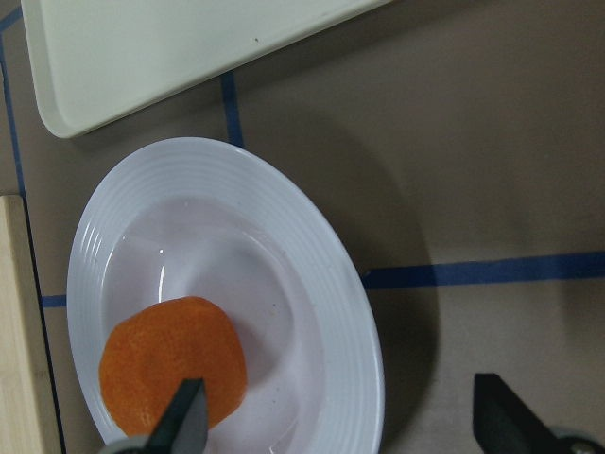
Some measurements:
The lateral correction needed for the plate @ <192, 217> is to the left.
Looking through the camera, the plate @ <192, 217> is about 245 mm away.
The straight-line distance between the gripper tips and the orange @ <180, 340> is 89 mm.
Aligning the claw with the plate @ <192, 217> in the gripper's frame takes 75 mm to the left and 56 mm up.
